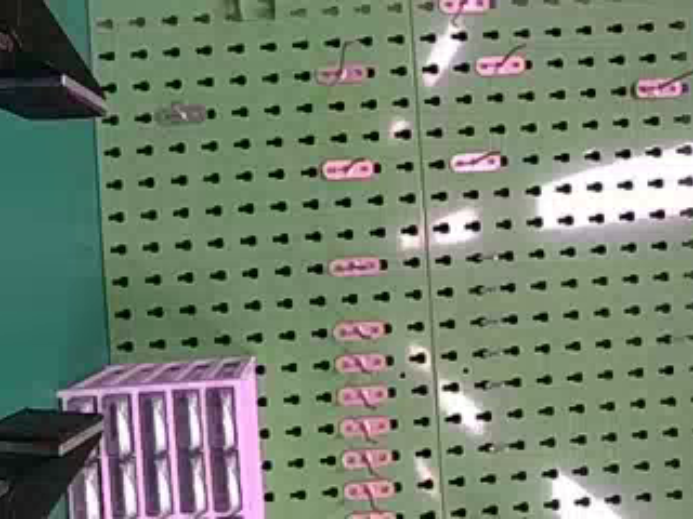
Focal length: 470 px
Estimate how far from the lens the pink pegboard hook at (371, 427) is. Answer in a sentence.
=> The distance from the camera to the pink pegboard hook at (371, 427) is 0.719 m.
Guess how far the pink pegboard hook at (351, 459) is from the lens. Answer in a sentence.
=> In this image, the depth of the pink pegboard hook at (351, 459) is roughly 0.719 m.
